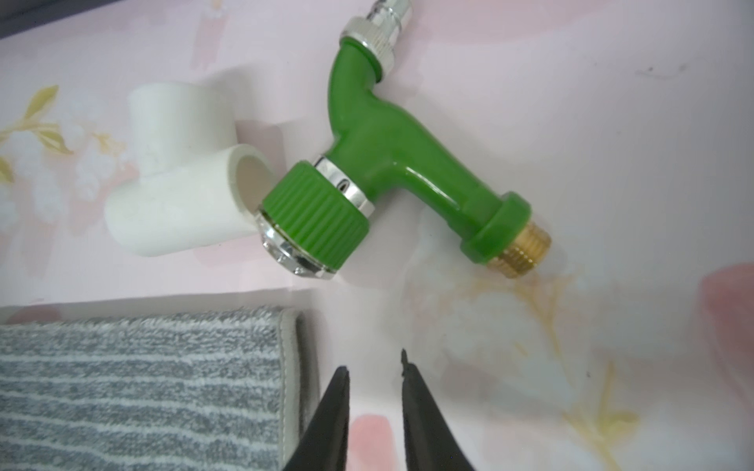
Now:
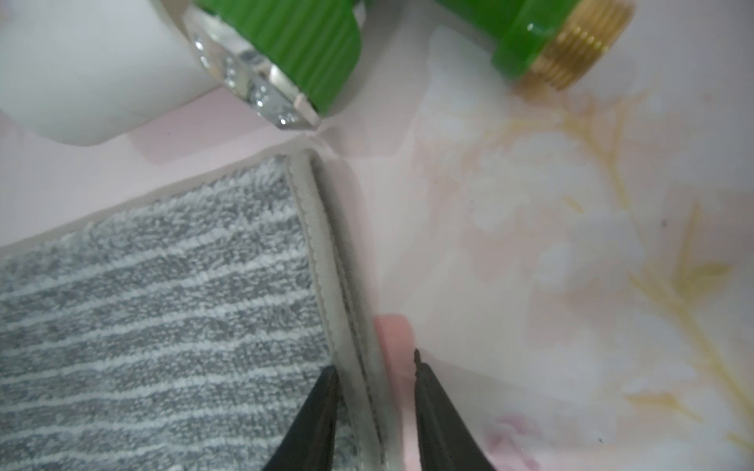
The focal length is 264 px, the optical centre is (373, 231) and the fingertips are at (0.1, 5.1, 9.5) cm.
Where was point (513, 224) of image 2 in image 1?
[474, 357]
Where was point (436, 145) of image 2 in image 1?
[421, 287]
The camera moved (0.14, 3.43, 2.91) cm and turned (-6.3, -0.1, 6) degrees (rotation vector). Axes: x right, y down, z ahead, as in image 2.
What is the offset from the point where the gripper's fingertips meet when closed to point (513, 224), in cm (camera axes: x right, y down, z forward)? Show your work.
Same point in image 1: (474, 357)
Lens distortion: small, but non-square pixels can throw off triangulation
Depth ≈ 8.7 cm
Right of the camera = (x − centre x) × depth ÷ focal length = (513 − 373) × 8.7 ÷ 264 = 4.6 cm
Down from the camera = (y − centre y) × depth ÷ focal length = (224 − 231) × 8.7 ÷ 264 = -0.2 cm
Offset = (right, down, depth) − fingertips = (4.6, -0.2, 8.7) − (0.1, 5.1, 9.5) = (4.5, -5.3, -0.8) cm
If I closed now, would that point be between the fingertips? no
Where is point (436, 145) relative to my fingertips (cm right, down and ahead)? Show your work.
Same point in image 1: (421, 287)
Lens distortion: small, but non-square pixels can throw off triangulation
Depth ≈ 8.8 cm
Right of the camera ≈ 2.1 cm
Down from the camera ≈ -2.7 cm
Offset = (right, down, depth) − fingertips = (2.1, -2.7, 8.8) − (0.1, 5.1, 9.5) = (2.0, -7.8, -0.7) cm
If I closed now, would that point be between the fingertips? no
